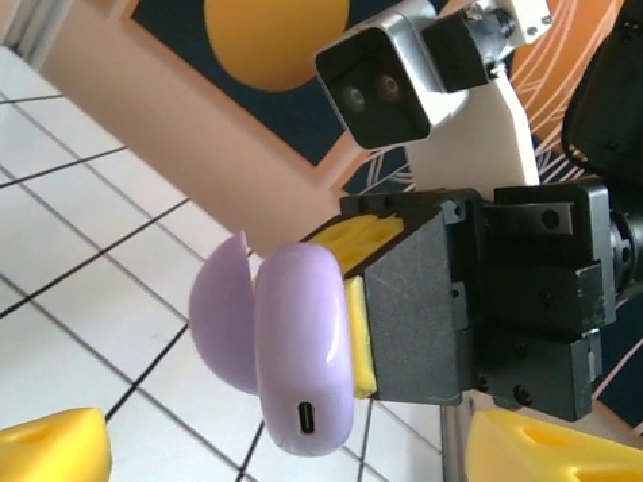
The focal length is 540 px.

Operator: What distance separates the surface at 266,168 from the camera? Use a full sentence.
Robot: The camera is separated from the surface at 266,168 by 696 mm.
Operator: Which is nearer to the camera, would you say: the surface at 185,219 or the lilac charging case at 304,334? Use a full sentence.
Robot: Between the surface at 185,219 and the lilac charging case at 304,334, the one more in the foreground is the lilac charging case at 304,334.
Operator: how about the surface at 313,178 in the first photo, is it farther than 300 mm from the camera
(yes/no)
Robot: yes
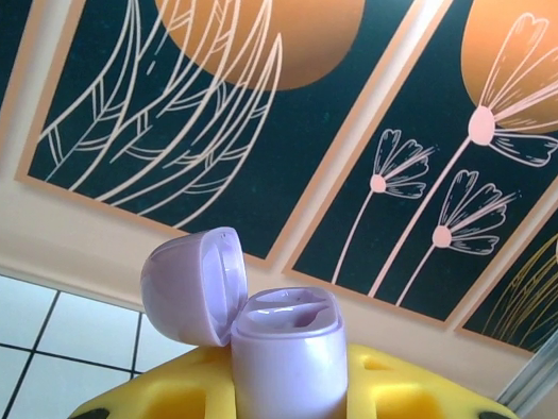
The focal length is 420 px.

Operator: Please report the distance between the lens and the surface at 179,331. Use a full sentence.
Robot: In this image, the depth of the surface at 179,331 is roughly 73 mm.
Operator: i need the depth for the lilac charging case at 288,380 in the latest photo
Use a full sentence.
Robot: The lilac charging case at 288,380 in the latest photo is at a depth of 64 mm.
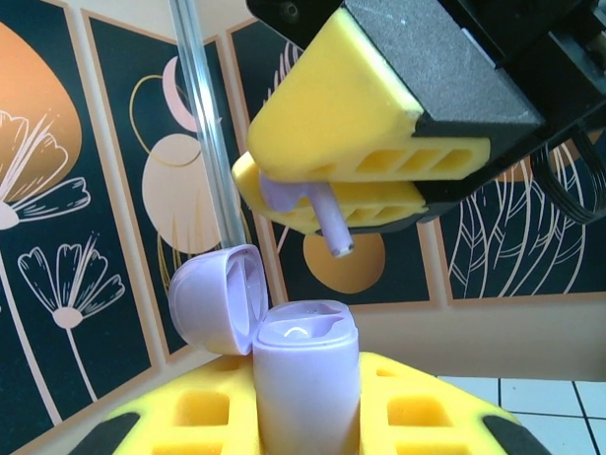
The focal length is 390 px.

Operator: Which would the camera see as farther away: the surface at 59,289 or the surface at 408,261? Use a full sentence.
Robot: Comparing the surface at 59,289 with the surface at 408,261, the object at greater depth is the surface at 408,261.
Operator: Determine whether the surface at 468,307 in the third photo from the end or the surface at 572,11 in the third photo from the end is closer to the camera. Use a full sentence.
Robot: Of the surface at 468,307 in the third photo from the end and the surface at 572,11 in the third photo from the end, the shallower in depth is the surface at 468,307 in the third photo from the end.
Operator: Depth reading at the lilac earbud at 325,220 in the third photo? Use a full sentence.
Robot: The scene depth at the lilac earbud at 325,220 in the third photo is 97 mm.
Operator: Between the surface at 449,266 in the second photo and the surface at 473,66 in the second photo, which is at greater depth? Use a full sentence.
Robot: Given the surface at 449,266 in the second photo and the surface at 473,66 in the second photo, the farther one from the lens is the surface at 449,266 in the second photo.
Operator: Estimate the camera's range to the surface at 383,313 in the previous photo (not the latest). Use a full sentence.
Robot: Measured from the camera, the surface at 383,313 in the previous photo (not the latest) is 676 mm away.
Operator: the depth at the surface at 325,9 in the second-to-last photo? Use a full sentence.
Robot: The distance from the camera to the surface at 325,9 in the second-to-last photo is 461 mm.
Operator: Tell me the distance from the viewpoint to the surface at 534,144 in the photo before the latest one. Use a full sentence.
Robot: The surface at 534,144 in the photo before the latest one appears at a camera distance of 590 mm.
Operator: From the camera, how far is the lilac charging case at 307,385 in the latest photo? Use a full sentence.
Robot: From the lens, the lilac charging case at 307,385 in the latest photo is about 64 mm away.
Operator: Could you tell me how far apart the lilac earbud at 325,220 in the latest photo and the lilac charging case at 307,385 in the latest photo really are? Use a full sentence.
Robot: distance from the lilac earbud at 325,220 in the latest photo to the lilac charging case at 307,385 in the latest photo is roughly 44 mm
